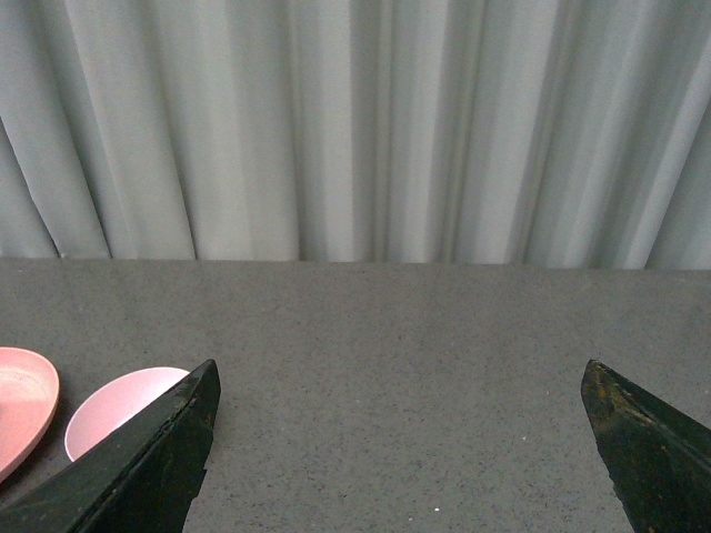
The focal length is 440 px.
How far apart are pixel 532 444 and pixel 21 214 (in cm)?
79.6

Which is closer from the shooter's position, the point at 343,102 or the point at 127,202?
the point at 343,102

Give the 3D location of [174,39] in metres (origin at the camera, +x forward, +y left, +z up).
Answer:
(0.581, 0.240, 0.308)

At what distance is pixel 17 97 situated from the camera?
1.932ft

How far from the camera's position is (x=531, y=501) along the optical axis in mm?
375

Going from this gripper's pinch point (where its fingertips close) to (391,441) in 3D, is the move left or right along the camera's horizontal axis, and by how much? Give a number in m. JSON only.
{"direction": "right", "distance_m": 0.027}

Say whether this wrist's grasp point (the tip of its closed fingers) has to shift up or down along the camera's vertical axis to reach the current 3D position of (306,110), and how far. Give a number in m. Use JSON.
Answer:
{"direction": "up", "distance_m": 0.257}

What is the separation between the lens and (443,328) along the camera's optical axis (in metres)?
0.584

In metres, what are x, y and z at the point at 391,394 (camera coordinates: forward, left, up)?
(0.481, -0.039, -0.134)

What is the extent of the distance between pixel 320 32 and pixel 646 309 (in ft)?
1.933

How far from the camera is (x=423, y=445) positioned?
1.388 ft

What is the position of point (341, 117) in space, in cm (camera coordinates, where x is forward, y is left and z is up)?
(62.4, 2.0, 21.9)

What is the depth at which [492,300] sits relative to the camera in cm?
64.1

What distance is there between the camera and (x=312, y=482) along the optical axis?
0.390 meters

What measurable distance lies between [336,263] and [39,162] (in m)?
0.462

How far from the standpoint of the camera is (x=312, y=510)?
36.8cm

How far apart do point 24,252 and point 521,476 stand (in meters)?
0.816

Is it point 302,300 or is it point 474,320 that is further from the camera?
point 302,300

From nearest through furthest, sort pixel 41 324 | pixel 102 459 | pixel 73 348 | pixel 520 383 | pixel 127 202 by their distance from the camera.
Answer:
pixel 102 459, pixel 520 383, pixel 73 348, pixel 41 324, pixel 127 202

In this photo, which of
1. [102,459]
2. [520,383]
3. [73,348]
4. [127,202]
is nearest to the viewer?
[102,459]

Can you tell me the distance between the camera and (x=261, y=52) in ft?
1.894

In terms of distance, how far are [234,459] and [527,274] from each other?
0.515 metres

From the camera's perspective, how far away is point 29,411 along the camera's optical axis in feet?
1.485

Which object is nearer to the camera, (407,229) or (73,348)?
(73,348)

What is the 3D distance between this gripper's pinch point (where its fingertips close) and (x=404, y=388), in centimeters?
40.6

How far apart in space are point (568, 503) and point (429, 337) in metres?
0.241

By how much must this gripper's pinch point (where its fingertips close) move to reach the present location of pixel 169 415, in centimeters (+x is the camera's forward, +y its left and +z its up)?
(-2.2, 4.1, -0.3)
